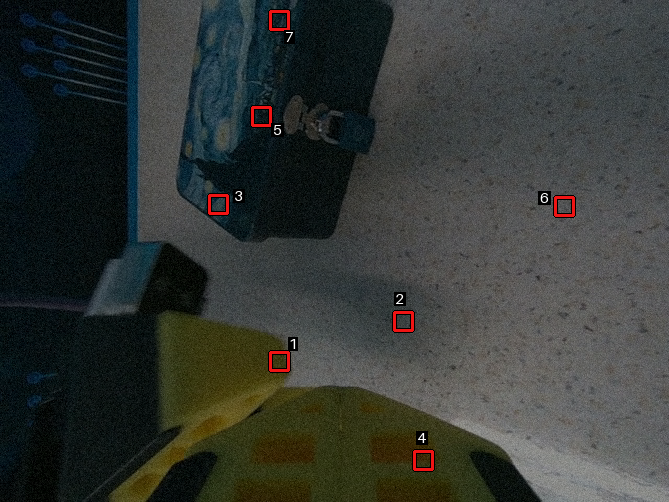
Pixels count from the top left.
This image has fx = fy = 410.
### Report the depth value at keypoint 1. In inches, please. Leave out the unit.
4.9

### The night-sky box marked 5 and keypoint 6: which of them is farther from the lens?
night-sky box marked 5

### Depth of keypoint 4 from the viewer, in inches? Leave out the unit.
2.7

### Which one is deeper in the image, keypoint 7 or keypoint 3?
keypoint 3

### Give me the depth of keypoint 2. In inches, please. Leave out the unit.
10.5

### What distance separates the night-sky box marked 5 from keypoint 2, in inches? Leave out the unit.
6.2

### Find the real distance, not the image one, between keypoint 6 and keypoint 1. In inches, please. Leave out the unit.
6.2

